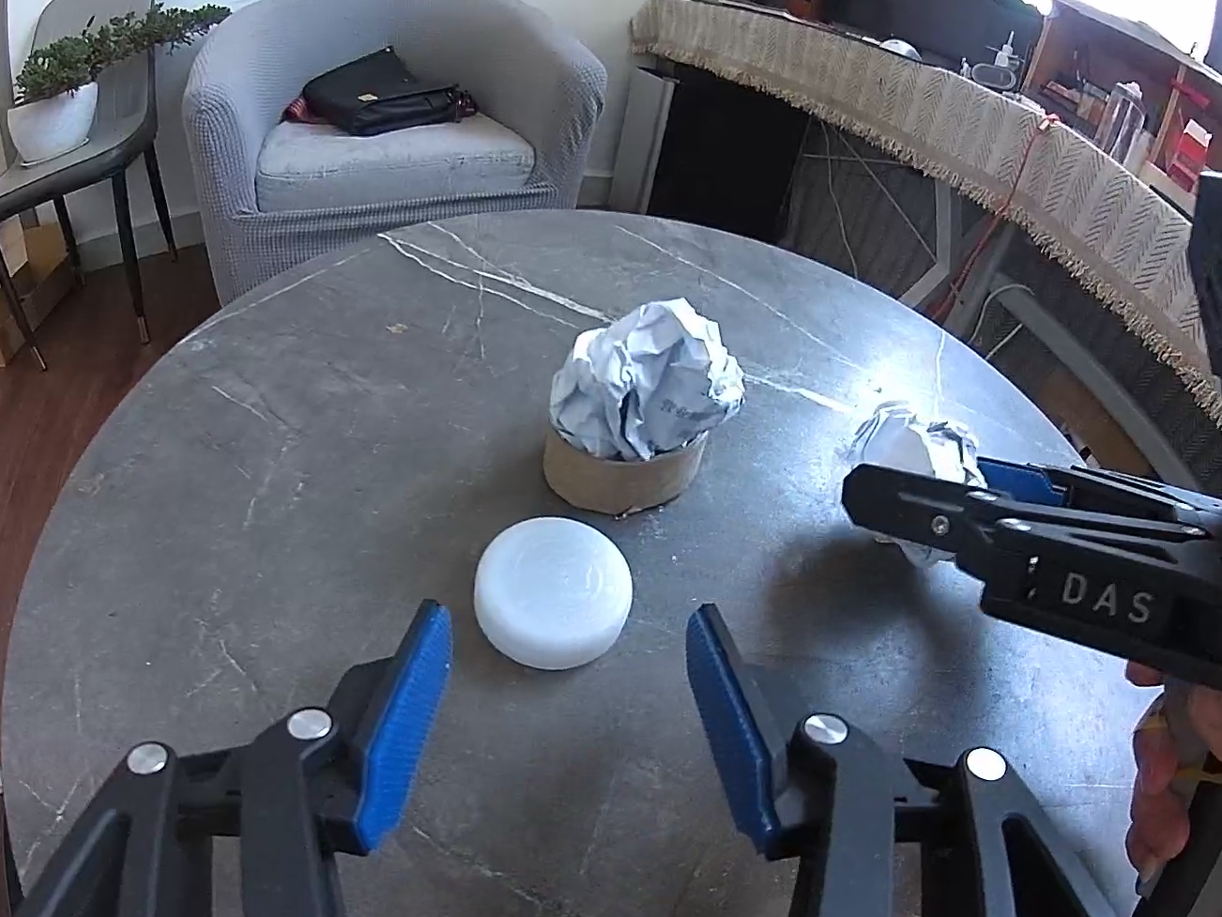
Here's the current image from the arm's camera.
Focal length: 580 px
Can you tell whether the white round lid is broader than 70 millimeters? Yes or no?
no
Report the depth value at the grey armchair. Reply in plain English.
757 millimeters, roughly.
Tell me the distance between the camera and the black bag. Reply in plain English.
The black bag sits about 898 millimeters away.
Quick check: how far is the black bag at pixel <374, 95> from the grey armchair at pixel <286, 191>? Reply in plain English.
approx 324 millimeters
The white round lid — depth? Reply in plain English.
Looks like 138 millimeters.
